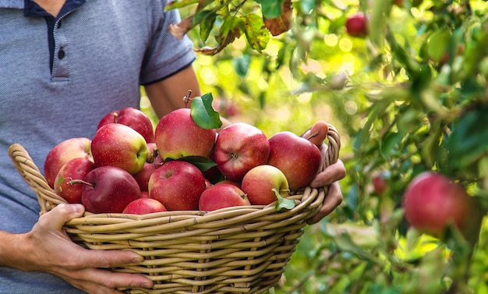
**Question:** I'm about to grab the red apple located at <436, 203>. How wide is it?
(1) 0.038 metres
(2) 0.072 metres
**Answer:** 2

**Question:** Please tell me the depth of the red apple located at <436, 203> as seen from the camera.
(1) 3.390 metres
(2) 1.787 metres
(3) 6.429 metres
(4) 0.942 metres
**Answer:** 4

